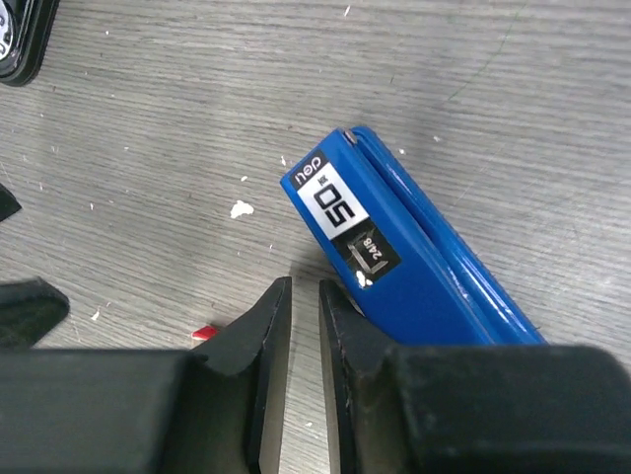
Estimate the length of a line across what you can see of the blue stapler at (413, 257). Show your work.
Actual size ≈ 3.5 cm
Opposite edges: (357, 304), (450, 227)
Size in pixels = √((450 - 357)² + (304 - 227)²) = 121 px
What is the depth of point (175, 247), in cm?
17.4
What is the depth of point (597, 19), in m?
0.109
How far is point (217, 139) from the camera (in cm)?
15.7
